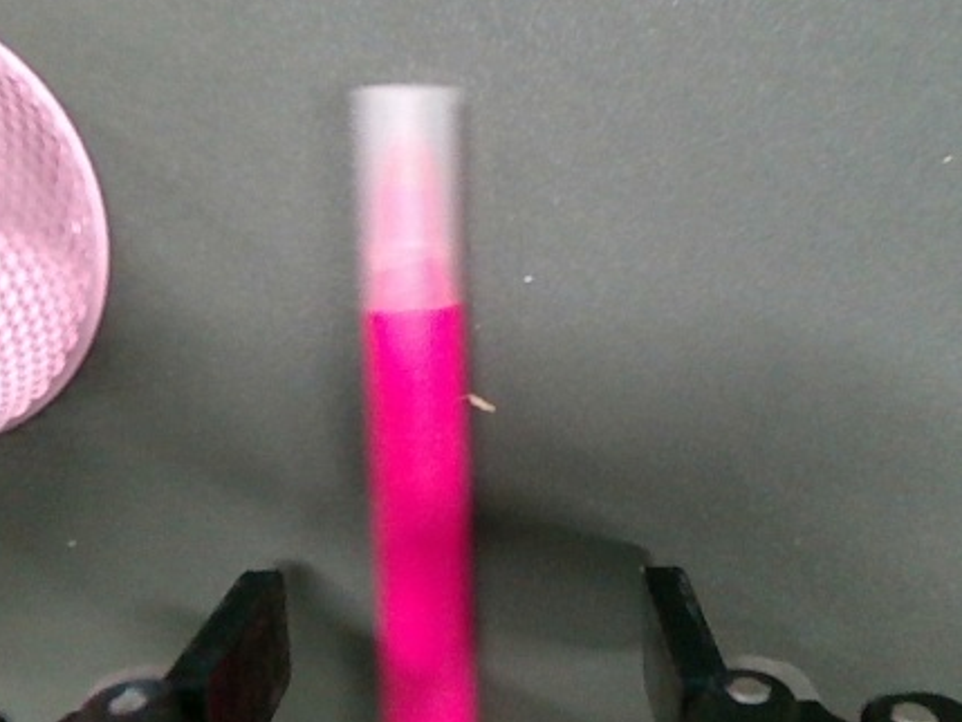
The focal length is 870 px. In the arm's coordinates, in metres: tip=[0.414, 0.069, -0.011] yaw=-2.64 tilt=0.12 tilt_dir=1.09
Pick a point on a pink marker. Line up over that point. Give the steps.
Pink marker: at (422, 510)
Where the gripper would land: (465, 645)
Error right in the image ≈ -0.004 m
Error up in the image ≈ 0.032 m
Image right, in the arm's axes = (cos(yaw), sin(yaw)) = (cos(-2.64), sin(-2.64)) = (-0.877, -0.481)
Image up, in the arm's axes = (-sin(yaw), cos(yaw)) = (0.481, -0.877)
Move = error right * image right + error up * image up = -0.004 * (-0.877, -0.481) + 0.032 * (0.481, -0.877) = (0.019, -0.026) m
New position = tip + move = (0.414, 0.069) + (0.019, -0.026) = (0.433, 0.043) m
Distance to move = sqrt(0.019^2 + (-0.026)^2) = 0.032 m
Already lined up (within 0.02 m)? 0.032 >= 0.02, so no
